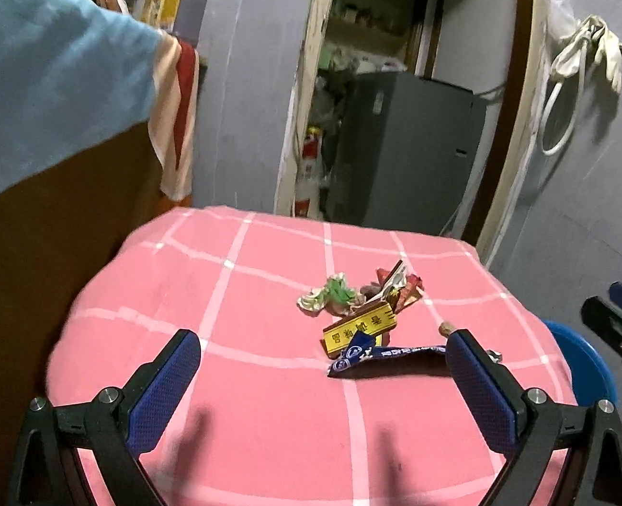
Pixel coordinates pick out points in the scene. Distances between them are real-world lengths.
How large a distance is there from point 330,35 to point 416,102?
1.028 m

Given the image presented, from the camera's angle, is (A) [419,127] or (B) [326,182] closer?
(A) [419,127]

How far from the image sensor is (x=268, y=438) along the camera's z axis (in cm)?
14.3

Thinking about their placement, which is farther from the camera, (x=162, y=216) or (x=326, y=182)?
(x=326, y=182)

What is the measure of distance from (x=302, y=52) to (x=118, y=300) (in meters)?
0.616

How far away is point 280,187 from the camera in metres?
0.710

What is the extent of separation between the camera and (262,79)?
1.857 ft

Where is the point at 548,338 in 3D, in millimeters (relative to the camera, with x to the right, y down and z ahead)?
(268, 99, 242)

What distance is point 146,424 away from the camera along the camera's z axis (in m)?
0.064

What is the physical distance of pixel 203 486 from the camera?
0.357ft

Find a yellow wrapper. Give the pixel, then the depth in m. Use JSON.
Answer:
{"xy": [375, 319], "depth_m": 0.191}

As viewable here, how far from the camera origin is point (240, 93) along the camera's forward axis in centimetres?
57.3

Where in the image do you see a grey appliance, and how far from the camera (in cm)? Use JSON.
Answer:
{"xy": [410, 150], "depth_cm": 105.7}

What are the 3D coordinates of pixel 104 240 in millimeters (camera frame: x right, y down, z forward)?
(-220, -13, 256)

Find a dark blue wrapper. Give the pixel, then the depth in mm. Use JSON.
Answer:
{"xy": [385, 354], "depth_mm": 183}

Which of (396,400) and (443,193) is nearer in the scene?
(396,400)

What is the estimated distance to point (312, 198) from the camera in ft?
5.479

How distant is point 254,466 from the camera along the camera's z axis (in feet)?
0.415

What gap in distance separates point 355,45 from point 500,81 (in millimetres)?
1032

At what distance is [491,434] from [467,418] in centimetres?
13.5

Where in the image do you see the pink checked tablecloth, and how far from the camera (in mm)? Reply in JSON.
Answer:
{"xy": [270, 405], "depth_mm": 162}
